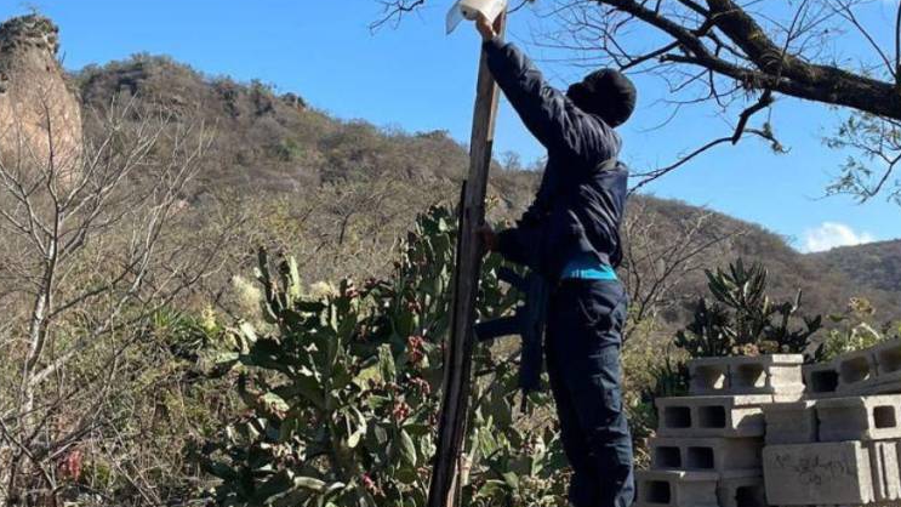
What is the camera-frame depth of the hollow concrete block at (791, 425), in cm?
528.9
